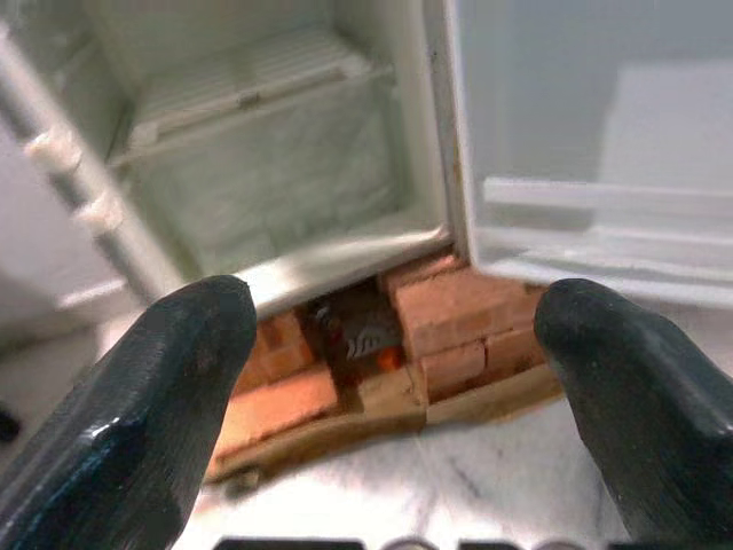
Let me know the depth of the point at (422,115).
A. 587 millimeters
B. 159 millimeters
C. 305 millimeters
A.
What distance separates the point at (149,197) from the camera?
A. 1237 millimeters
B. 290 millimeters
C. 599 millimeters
C.
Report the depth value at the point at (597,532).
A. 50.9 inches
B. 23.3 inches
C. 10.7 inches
B.
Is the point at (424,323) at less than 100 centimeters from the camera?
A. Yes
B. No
A.
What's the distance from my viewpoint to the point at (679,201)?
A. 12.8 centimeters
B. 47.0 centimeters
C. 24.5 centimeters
B.
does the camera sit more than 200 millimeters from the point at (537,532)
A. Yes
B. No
A.
